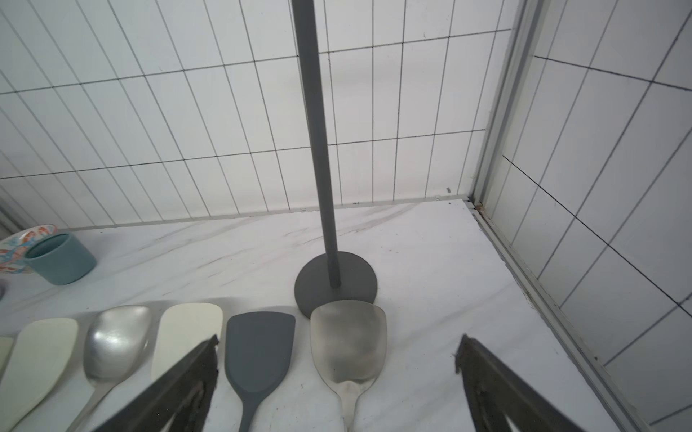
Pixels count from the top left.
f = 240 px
- lateral delta fingertips to the metal spatula at (347,323)
- 0.5 inches to the right
- The gripper should point straight at the polished handle at (102,389). How far must it move in each in-plane direction?
- 12.3 inches to the left, 9.7 inches down
- Let me know the depth of the polished handle at (102,389).
- 12.6 inches
- How far ahead, along the approach direction, is the metal spatula at (347,323) from the gripper fingers?
- 6.7 inches
